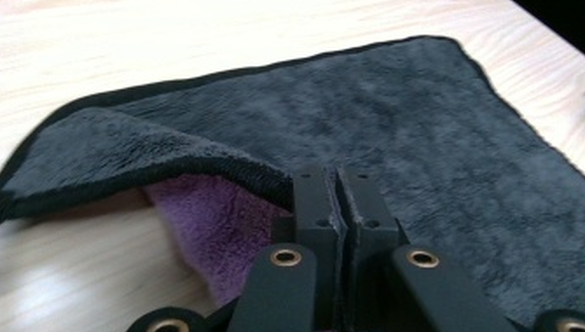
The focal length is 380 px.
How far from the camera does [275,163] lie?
0.220 meters

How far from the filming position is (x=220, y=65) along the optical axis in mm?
266

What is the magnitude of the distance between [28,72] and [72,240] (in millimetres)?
111

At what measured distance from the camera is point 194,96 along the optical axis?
235mm

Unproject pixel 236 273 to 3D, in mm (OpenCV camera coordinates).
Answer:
(-25, 49, 172)

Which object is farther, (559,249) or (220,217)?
(559,249)

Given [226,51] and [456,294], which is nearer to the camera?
[456,294]

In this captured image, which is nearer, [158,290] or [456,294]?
[456,294]

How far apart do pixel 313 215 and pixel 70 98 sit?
0.189m

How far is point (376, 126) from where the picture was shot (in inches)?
10.57

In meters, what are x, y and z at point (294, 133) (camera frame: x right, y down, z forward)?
(0.001, -0.020, 0.239)

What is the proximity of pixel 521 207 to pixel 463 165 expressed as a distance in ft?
0.160

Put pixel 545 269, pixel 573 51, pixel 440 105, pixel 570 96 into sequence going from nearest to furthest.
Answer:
pixel 545 269, pixel 440 105, pixel 570 96, pixel 573 51

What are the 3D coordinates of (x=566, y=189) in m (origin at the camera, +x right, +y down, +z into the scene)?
(0.214, 0.018, 0.290)

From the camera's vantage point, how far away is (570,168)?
0.309 metres

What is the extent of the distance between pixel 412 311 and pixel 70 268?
0.497ft

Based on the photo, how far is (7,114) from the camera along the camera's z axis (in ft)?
0.640

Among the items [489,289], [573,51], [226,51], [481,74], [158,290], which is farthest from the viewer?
[573,51]

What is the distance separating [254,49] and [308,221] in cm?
23.3

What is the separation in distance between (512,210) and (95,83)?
283 mm

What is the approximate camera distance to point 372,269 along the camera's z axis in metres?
0.079

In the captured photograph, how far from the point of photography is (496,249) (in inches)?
9.15

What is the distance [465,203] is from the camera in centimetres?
25.0
